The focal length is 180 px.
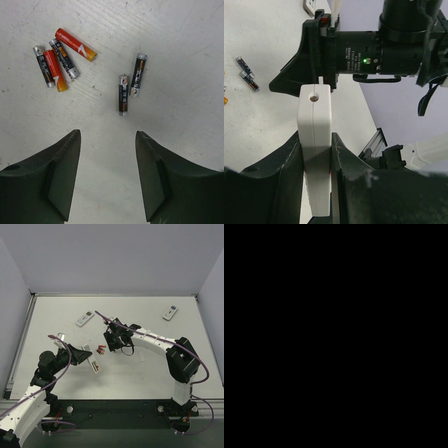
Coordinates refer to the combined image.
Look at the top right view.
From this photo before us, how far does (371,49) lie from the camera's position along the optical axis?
22.4 centimetres

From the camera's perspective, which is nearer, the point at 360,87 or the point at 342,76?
the point at 342,76

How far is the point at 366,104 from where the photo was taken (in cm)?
82.7

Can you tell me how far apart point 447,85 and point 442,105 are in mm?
572

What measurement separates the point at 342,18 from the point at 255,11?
51.7 cm

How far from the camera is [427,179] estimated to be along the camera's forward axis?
0.112ft

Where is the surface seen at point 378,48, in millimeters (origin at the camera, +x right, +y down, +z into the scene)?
(50, -76, 222)

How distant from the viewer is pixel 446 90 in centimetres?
71.8

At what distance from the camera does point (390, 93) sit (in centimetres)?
80.5

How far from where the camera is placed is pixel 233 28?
1.058ft

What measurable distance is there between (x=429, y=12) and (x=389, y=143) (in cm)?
74.1

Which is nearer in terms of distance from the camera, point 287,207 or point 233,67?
point 287,207

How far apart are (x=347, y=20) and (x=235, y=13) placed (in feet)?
1.88

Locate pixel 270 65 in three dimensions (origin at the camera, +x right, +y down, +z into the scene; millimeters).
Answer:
(-138, -97, 376)

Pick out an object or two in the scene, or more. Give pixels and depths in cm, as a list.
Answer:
- remote (314, 112): 9.9 cm

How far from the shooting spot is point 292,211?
90mm

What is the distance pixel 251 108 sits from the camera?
30.6cm

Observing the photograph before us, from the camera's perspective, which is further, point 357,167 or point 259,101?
point 259,101
